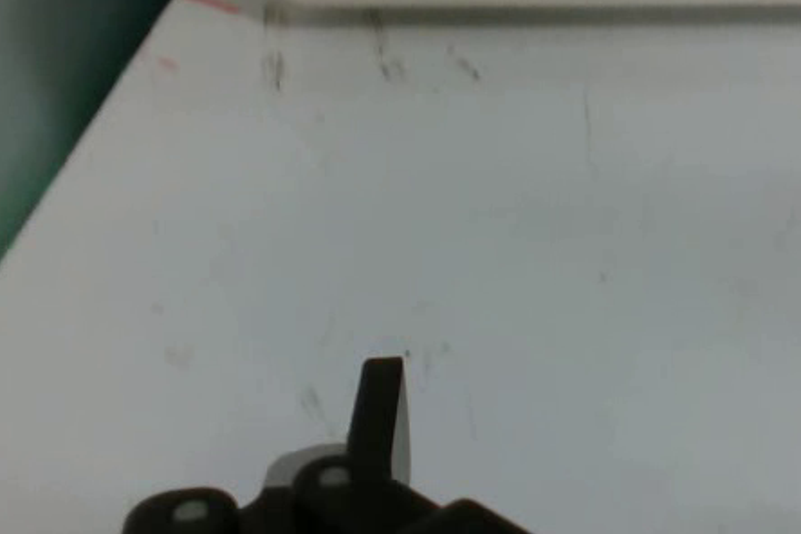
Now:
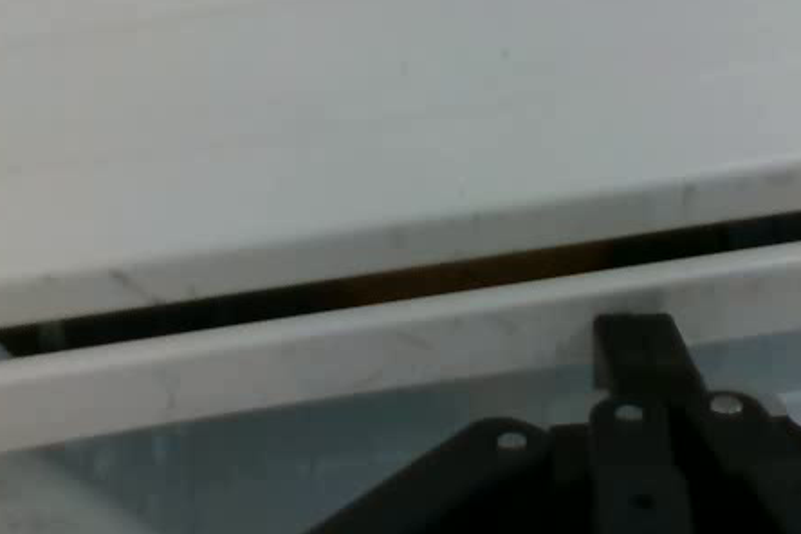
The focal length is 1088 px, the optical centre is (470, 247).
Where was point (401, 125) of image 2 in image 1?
out of view
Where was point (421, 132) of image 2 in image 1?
out of view
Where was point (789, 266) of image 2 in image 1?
out of view
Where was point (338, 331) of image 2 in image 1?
out of view
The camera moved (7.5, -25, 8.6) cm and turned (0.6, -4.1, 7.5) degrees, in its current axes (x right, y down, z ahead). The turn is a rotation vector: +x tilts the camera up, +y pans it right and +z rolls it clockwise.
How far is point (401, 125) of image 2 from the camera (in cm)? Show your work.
Match in image 1: out of view, so can't triangulate
Estimated depth: about 19.8 cm
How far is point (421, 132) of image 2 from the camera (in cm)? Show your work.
Match in image 1: out of view, so can't triangulate
Estimated depth: about 19.7 cm
